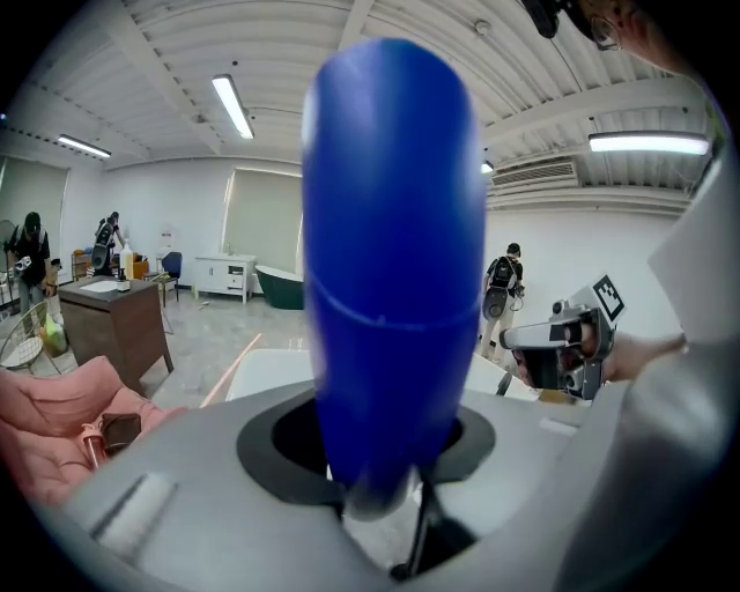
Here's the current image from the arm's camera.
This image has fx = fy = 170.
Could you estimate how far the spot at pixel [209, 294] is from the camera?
2.73 metres
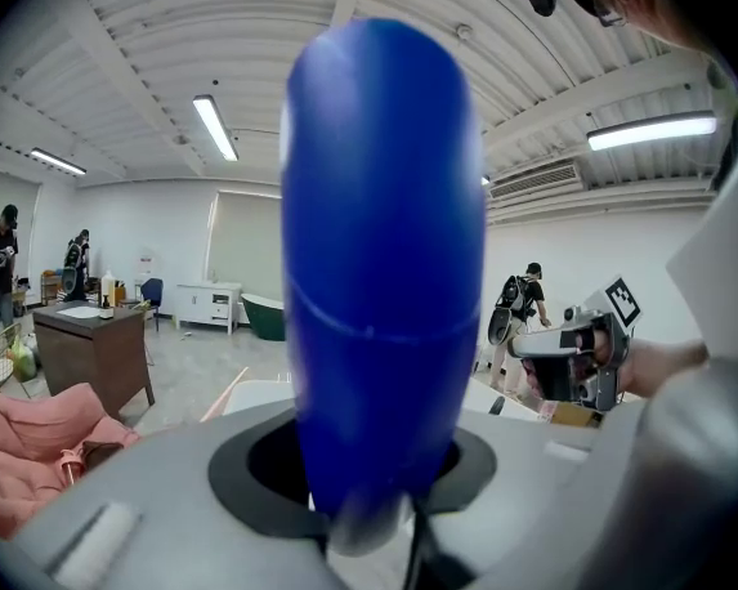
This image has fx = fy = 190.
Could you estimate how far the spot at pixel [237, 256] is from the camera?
3.11 metres
